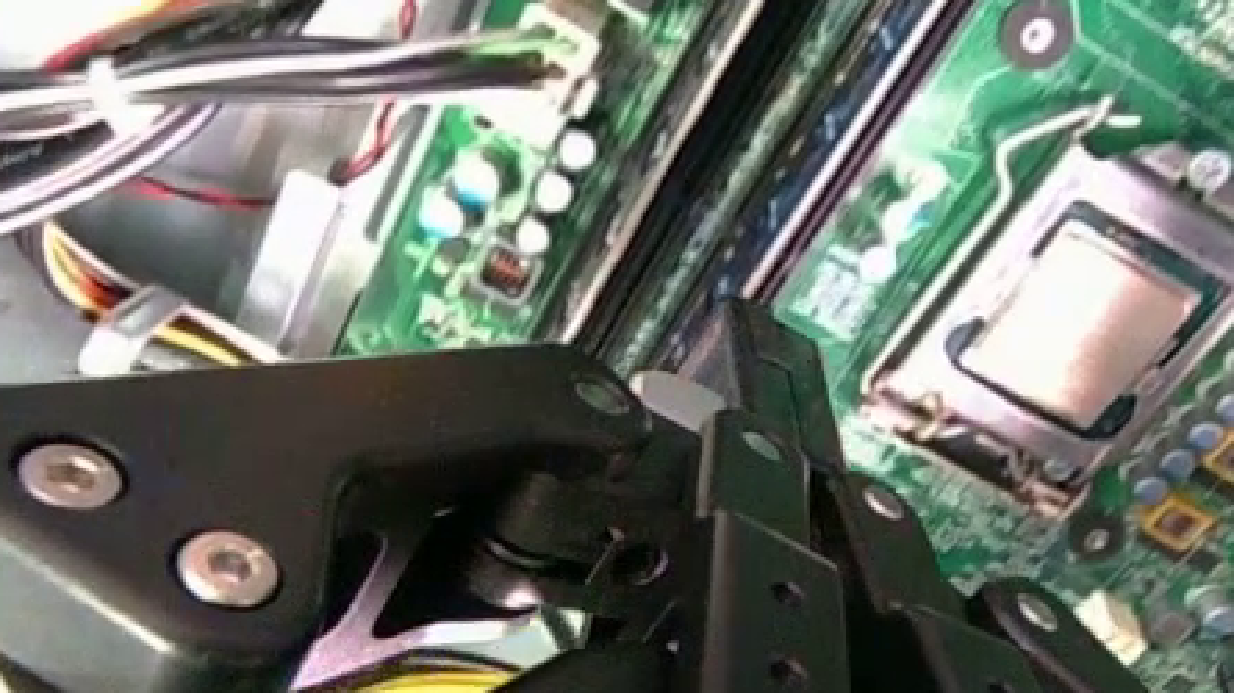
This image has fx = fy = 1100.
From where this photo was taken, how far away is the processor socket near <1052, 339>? 0.200m.
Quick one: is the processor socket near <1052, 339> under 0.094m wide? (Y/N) Y.
